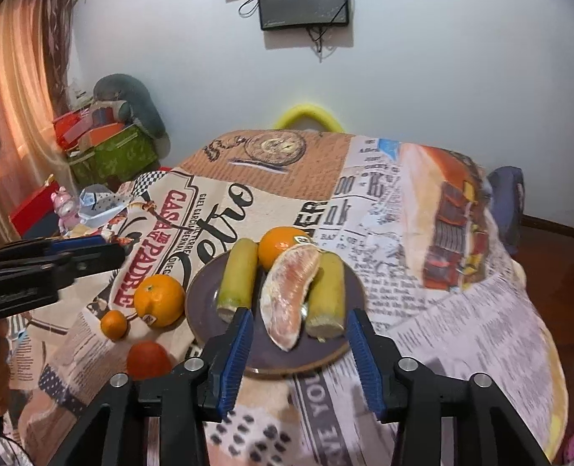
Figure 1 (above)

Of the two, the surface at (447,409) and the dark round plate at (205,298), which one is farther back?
dark round plate at (205,298)

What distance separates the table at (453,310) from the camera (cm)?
23.8

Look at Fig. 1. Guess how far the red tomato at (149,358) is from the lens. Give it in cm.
19.8

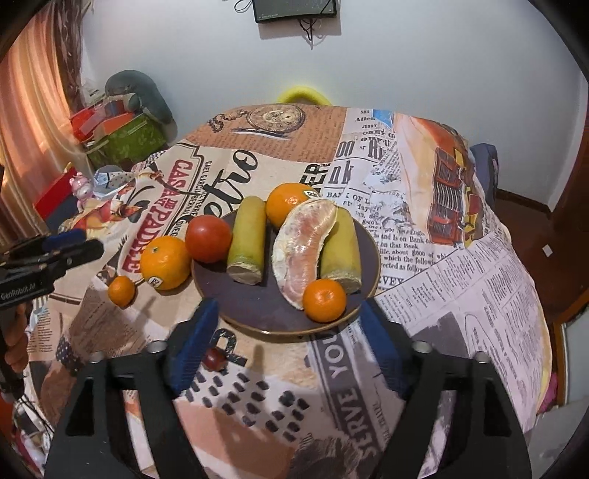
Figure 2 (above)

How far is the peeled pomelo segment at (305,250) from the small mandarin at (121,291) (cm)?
21.7

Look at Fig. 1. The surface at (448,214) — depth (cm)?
35.3

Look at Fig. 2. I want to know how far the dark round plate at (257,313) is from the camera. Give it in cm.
18.9

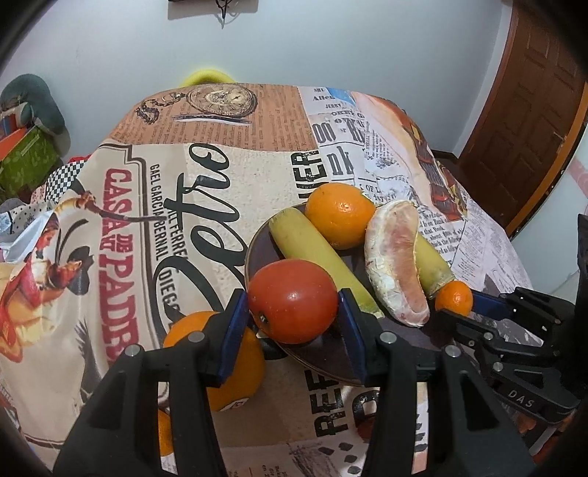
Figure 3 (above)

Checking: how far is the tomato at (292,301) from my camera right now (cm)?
10.4

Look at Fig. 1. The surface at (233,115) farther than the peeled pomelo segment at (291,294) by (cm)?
105.5

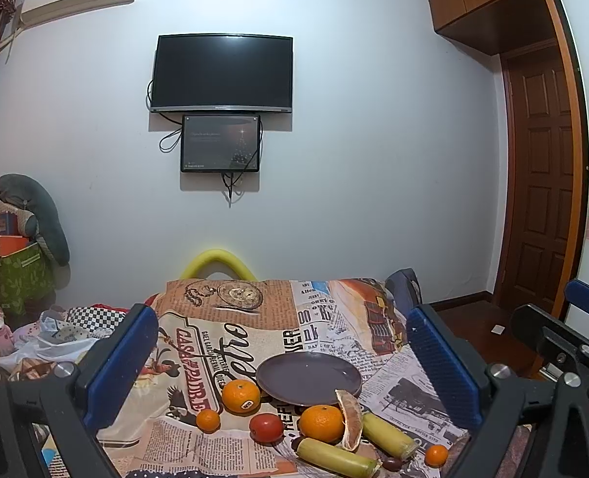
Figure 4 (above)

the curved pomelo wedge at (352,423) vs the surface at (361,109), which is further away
surface at (361,109)

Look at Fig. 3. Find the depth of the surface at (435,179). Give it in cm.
31.9

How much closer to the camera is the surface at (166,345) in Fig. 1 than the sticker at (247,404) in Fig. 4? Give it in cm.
17.4

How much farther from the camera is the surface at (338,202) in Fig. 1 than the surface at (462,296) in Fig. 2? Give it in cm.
22.6

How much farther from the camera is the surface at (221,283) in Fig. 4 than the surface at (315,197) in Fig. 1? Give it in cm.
41.8

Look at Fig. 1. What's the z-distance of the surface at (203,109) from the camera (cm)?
130.9

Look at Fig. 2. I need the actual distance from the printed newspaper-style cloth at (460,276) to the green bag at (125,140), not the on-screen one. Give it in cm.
161.6

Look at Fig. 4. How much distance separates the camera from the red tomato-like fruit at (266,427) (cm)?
36.4

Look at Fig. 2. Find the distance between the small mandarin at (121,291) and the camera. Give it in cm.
21.1

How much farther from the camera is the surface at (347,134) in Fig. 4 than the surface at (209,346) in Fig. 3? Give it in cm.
153.2

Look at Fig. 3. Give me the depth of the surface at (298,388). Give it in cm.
13.0

